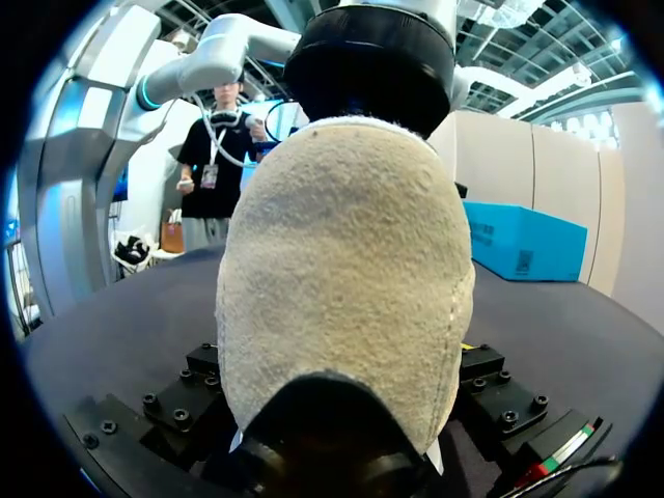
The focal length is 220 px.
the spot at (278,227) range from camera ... 5 centimeters.
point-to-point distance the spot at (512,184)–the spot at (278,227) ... 215 centimeters.
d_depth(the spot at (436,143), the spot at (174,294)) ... 137 centimeters.
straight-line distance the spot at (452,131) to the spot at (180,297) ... 220 centimeters.
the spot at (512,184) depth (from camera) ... 146 centimeters.
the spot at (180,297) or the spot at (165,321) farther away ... The spot at (180,297).
